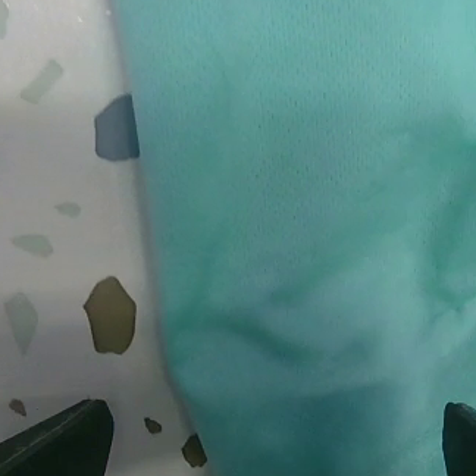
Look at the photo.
how far left-right is the teal fabric at 441,182 relative to the hand
I need it in cm.
right: 4.5 centimeters
Looking down the gripper's axis, how far ahead of the tips is the teal fabric at 441,182, in cm?
5.1 centimeters
